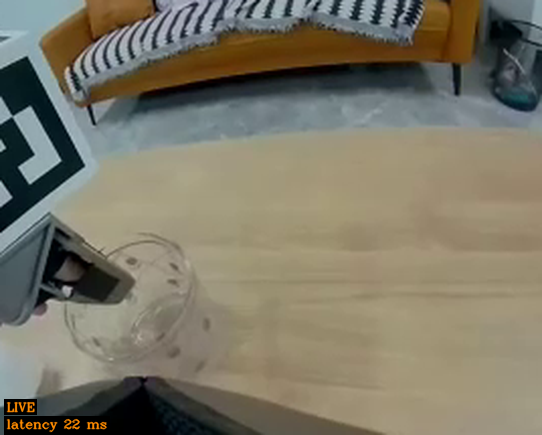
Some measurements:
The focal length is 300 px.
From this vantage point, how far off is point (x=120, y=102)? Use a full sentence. Point (x=120, y=102) is at a depth of 152.2 centimeters.
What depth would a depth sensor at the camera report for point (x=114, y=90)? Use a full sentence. The camera depth at point (x=114, y=90) is 117.5 centimeters.
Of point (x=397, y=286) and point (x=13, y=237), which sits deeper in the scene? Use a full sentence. Of point (x=397, y=286) and point (x=13, y=237), the more remote from the camera is point (x=397, y=286).
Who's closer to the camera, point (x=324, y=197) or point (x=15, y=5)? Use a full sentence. Comparing point (x=324, y=197) with point (x=15, y=5), the nearer to the camera is point (x=324, y=197).
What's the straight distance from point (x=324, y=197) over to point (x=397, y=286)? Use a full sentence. The estimated distance from point (x=397, y=286) to point (x=324, y=197) is 10.9 centimeters.
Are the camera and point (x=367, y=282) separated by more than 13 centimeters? yes
